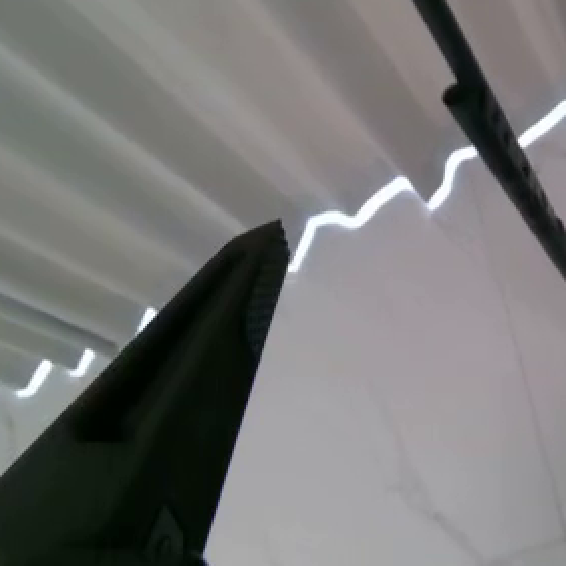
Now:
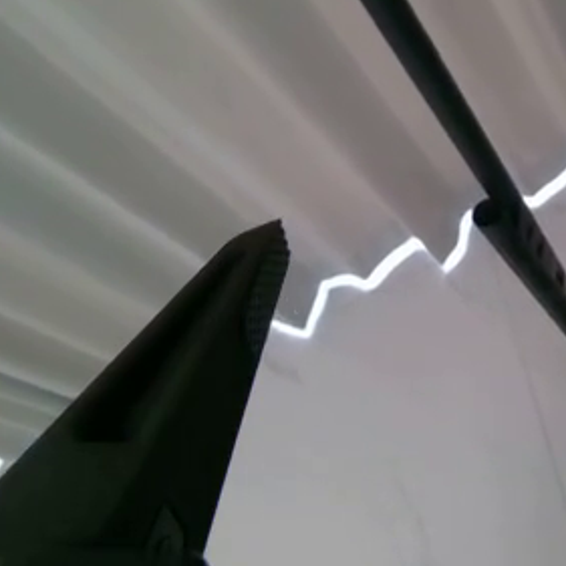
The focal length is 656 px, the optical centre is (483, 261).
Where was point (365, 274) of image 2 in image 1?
[352, 212]
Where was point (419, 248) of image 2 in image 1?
[406, 188]
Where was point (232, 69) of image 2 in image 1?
out of view
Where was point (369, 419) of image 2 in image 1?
[353, 346]
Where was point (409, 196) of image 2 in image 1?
[397, 134]
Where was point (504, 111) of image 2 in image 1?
[490, 51]
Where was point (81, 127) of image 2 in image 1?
[80, 48]
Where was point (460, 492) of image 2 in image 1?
[438, 411]
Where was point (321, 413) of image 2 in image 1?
[307, 341]
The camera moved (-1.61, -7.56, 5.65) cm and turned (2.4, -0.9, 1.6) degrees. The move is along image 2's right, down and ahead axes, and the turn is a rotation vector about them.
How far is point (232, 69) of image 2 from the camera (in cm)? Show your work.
In image 1: out of view, so can't triangulate
Estimated depth: about 101.5 cm
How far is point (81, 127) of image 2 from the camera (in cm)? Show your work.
In image 1: (80, 48)
Lens distortion: too large to triangulate
Estimated depth: about 102.6 cm
